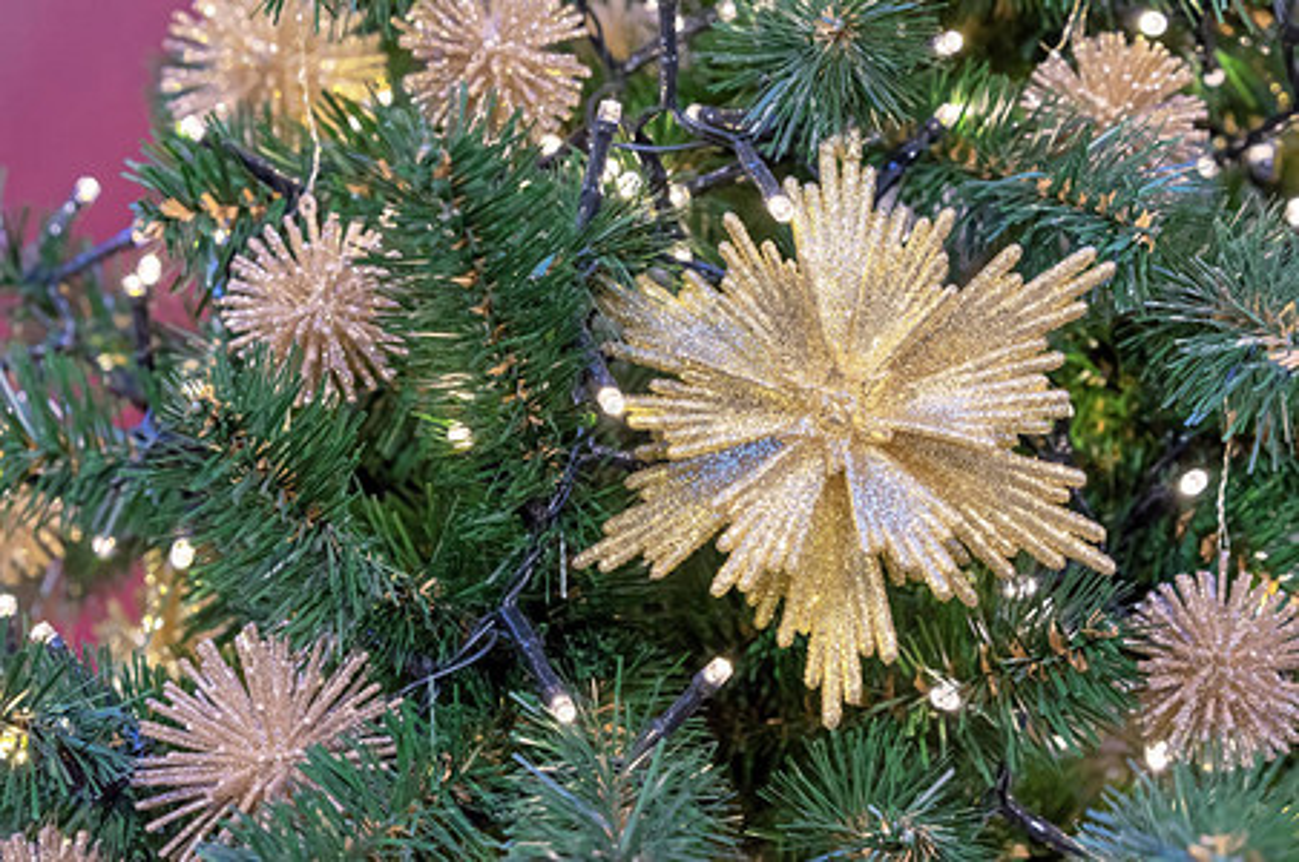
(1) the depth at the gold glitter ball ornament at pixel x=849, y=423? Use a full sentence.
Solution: Measured from the camera, the gold glitter ball ornament at pixel x=849, y=423 is 500 mm away.
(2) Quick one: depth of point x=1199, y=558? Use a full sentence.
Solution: The estimated depth of point x=1199, y=558 from the camera is 566 mm.
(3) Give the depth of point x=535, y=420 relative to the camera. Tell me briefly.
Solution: The camera is separated from point x=535, y=420 by 506 mm.
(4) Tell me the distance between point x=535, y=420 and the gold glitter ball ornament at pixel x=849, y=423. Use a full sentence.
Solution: The vector from point x=535, y=420 to the gold glitter ball ornament at pixel x=849, y=423 has a length of 81 mm.
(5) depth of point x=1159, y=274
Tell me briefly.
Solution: The distance between the lens and point x=1159, y=274 is 532 mm.
